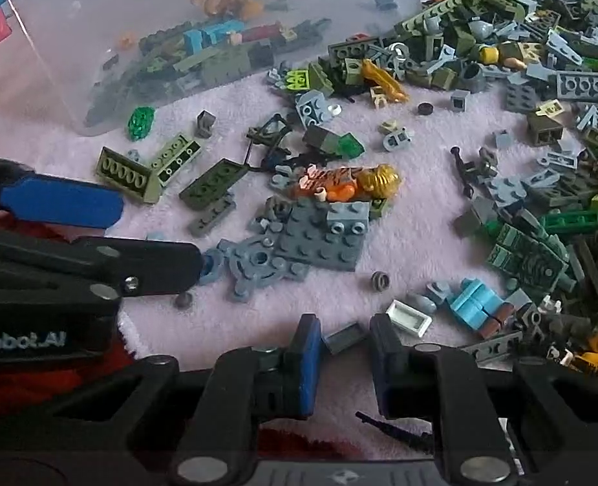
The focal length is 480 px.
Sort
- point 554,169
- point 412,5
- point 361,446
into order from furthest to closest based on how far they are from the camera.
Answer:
point 412,5
point 554,169
point 361,446

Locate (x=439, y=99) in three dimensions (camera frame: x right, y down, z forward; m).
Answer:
(0.075, -0.077, 0.243)

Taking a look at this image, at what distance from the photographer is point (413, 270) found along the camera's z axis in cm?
17.9

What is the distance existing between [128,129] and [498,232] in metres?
0.22

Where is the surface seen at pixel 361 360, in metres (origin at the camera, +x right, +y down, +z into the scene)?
(0.021, 0.040, 0.158)

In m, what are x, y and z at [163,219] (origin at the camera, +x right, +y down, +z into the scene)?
(-0.065, -0.011, 0.226)

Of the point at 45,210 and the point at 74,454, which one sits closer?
the point at 74,454

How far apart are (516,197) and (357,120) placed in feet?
0.31

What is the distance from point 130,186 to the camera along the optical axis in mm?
243

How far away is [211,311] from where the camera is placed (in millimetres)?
186

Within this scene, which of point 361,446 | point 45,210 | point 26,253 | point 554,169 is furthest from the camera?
point 554,169

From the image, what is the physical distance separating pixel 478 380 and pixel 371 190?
0.402 feet

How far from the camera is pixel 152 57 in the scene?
26.9cm

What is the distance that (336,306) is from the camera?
176mm

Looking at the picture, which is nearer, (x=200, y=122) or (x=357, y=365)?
(x=357, y=365)

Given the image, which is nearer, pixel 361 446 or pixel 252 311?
pixel 361 446

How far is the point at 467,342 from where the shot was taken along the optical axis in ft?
0.51

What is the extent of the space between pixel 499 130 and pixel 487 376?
0.17 metres

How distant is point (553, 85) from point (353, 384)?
0.20 meters

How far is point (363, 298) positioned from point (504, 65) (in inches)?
6.70

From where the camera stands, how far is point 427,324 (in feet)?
0.53

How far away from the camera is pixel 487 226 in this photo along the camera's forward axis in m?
0.18

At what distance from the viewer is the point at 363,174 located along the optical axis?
7.77 inches
